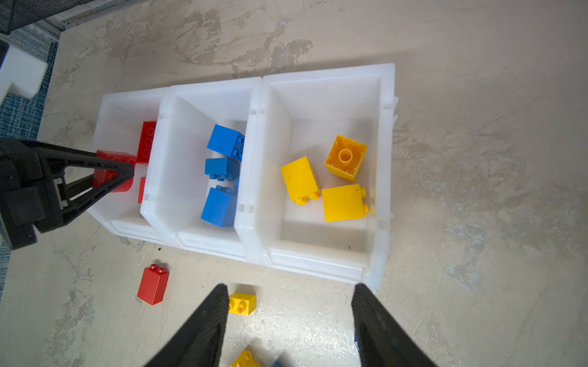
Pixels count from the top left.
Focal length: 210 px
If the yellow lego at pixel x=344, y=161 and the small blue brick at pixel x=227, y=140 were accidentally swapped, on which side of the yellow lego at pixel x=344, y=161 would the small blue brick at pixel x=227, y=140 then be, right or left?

right

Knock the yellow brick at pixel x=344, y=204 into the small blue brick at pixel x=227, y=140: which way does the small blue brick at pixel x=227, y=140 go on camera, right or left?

left

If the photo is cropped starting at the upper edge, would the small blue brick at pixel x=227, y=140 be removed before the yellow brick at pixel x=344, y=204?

yes

